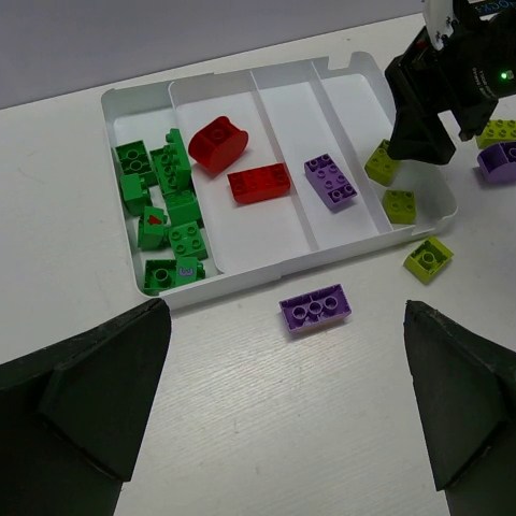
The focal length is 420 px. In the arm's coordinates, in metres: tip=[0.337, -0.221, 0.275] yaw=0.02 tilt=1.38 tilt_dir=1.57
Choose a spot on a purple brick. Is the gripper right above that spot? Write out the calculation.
Purple brick: pixel (321, 306)
Where the gripper would land: (268, 418)
Error right in the image: about 0.047 m
Error up in the image: about 0.100 m
Image right, in the arm's axes = (cos(yaw), sin(yaw)) = (cos(0.02), sin(0.02)) = (1.000, 0.020)
Image up, in the arm's axes = (-sin(yaw), cos(yaw)) = (-0.020, 1.000)
Move = error right * image right + error up * image up = 0.047 * (1.000, 0.020) + 0.100 * (-0.020, 1.000) = (0.045, 0.101) m
New position = tip + move = (0.337, -0.221) + (0.045, 0.101) = (0.382, -0.120) m
Distance to move = sqrt(0.045^2 + 0.101^2) = 0.111 m
Lined up (within 0.02 m)? 0.111 >= 0.02, so no
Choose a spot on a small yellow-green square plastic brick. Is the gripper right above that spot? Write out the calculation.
Small yellow-green square plastic brick: pixel (431, 255)
Where the gripper would land: (268, 418)
Error right in the image: about 0.163 m
Error up in the image: about 0.161 m
Image right, in the arm's axes = (cos(yaw), sin(yaw)) = (cos(0.02), sin(0.02)) = (1.000, 0.020)
Image up, in the arm's axes = (-sin(yaw), cos(yaw)) = (-0.020, 1.000)
Move = error right * image right + error up * image up = 0.163 * (1.000, 0.020) + 0.161 * (-0.020, 1.000) = (0.160, 0.164) m
New position = tip + move = (0.337, -0.221) + (0.160, 0.164) = (0.497, -0.057) m
Distance to move = sqrt(0.160^2 + 0.164^2) = 0.229 m
Lined up (within 0.02 m)? 0.229 >= 0.02, so no
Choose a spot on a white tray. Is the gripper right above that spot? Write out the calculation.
White tray: pixel (302, 110)
Where the gripper would land: (268, 418)
Error right in the image: about 0.027 m
Error up in the image: about 0.370 m
Image right, in the arm's axes = (cos(yaw), sin(yaw)) = (cos(0.02), sin(0.02)) = (1.000, 0.020)
Image up, in the arm's axes = (-sin(yaw), cos(yaw)) = (-0.020, 1.000)
Move = error right * image right + error up * image up = 0.027 * (1.000, 0.020) + 0.370 * (-0.020, 1.000) = (0.020, 0.371) m
New position = tip + move = (0.337, -0.221) + (0.020, 0.371) = (0.357, 0.150) m
Distance to move = sqrt(0.020^2 + 0.371^2) = 0.372 m
Lined up (within 0.02 m)? 0.372 >= 0.02, so no
